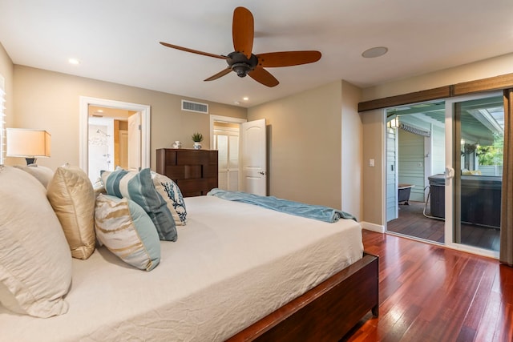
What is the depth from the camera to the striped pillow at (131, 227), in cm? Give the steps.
Edge pixels: (94, 206), (161, 256)
Real size across the line of sight ≈ 35.0 cm
Size in pixels = sqrt((161 - 94)^2 + (256 - 206)^2) = 84 px
Focal length ≈ 230 px
Distance = focal length * real size / size in pixels = 230 * 35.0 / 84 = 95.8 cm
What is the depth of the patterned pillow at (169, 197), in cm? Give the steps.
Edge pixels: (153, 171), (184, 225)
Real size across the line of sight ≈ 42.3 cm
Size in pixels = sqrt((184 - 153)^2 + (225 - 171)^2) = 62 px
Distance = focal length * real size / size in pixels = 230 * 42.3 / 62 = 156.9 cm
